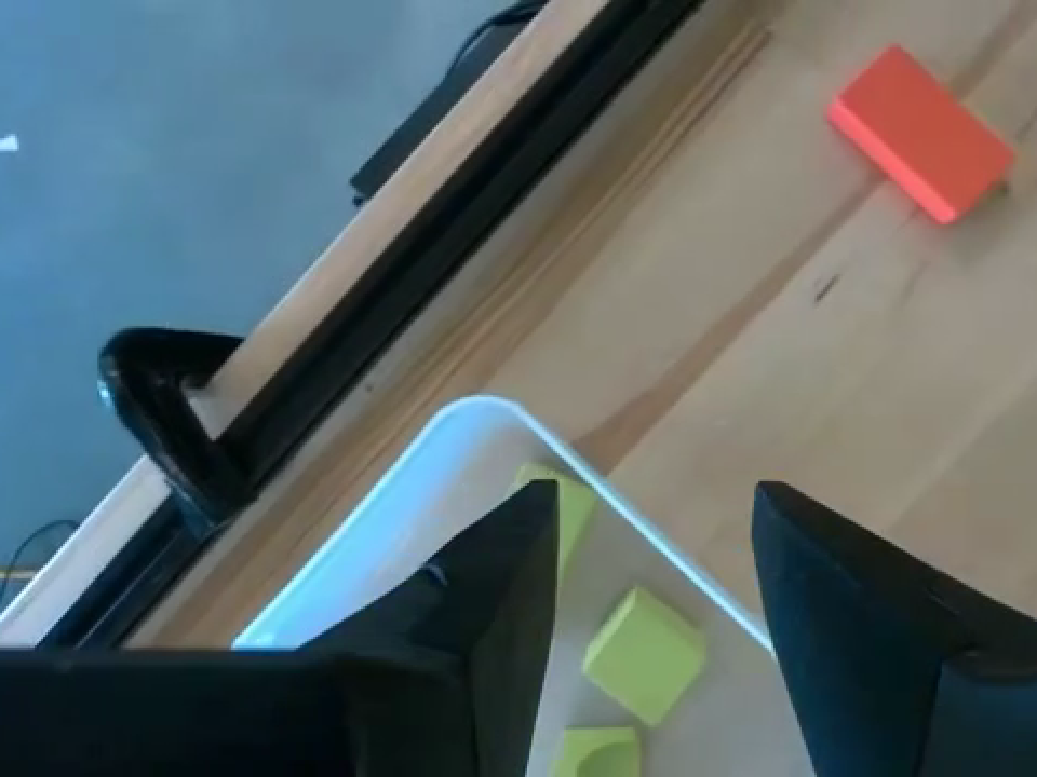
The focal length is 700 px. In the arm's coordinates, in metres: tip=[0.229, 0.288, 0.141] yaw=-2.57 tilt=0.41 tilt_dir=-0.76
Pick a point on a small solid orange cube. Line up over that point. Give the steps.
Small solid orange cube: pixel (897, 115)
Spot straight below the gripper: (675, 466)
Offset right in the picture ≈ 0.080 m
Offset up in the picture ≈ 0.124 m
Picture right, in the arm's axes = (cos(yaw), sin(yaw)) = (cos(-2.57), sin(-2.57)) = (-0.841, -0.541)
Picture up, in the arm's axes = (-sin(yaw), cos(yaw)) = (0.541, -0.841)
Move = offset right · picture right + offset up · picture up = 0.080 · (-0.841, -0.541) + 0.124 · (0.541, -0.841) = (0.000, -0.148) m
Goal = tip + move = (0.229, 0.288) + (0.000, -0.148) = (0.229, 0.140) m
Distance to move = √(0.000² + (-0.148)²) = 0.148 m
Lined up to begin with (within 0.02 m)? 0.148 ≥ 0.02, so no
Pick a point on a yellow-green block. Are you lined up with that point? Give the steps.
Yellow-green block: pixel (644, 657)
Spot straight below the gripper: (675, 466)
Offset right in the picture ≈ -0.010 m
Offset up in the picture ≈ -0.062 m
Picture right, in the arm's axes = (cos(yaw), sin(yaw)) = (cos(-2.57), sin(-2.57)) = (-0.841, -0.541)
Picture up, in the arm's axes = (-sin(yaw), cos(yaw)) = (0.541, -0.841)
Move = offset right · picture right + offset up · picture up = -0.010 · (-0.841, -0.541) + (-0.062) · (0.541, -0.841) = (-0.025, 0.058) m
Goal = tip + move = (0.229, 0.288) + (-0.025, 0.058) = (0.204, 0.346) m
Distance to move = √((-0.025)² + 0.058²) = 0.063 m
Lined up (within 0.02 m)? 0.063 ≥ 0.02, so no
